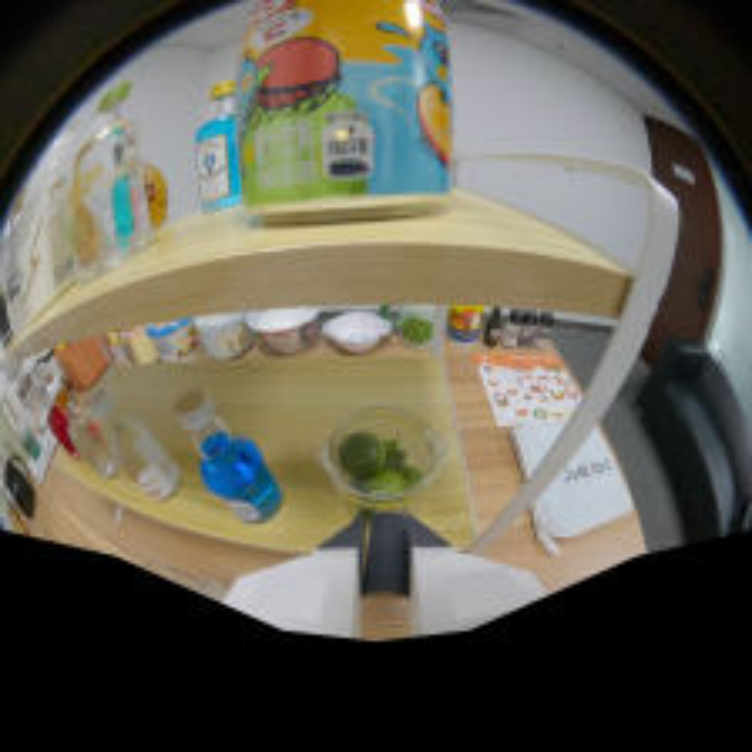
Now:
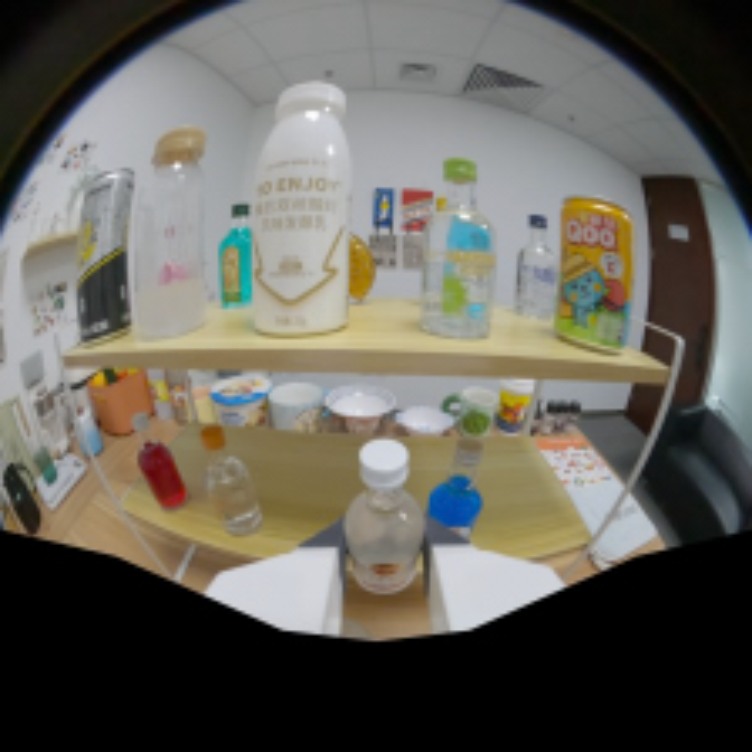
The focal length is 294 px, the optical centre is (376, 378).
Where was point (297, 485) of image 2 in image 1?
[154, 424]
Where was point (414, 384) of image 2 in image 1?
hidden
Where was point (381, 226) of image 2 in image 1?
hidden
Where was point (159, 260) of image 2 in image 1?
out of view
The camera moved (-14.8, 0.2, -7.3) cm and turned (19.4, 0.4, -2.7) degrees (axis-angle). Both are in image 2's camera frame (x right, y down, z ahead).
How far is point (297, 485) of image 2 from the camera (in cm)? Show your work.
In image 1: (154, 424)
Lens distortion: too large to triangulate
Depth by eye ~ 27.3 cm
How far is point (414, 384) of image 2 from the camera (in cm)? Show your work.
In image 1: hidden, so can't triangulate
Depth by eye ~ 212.3 cm
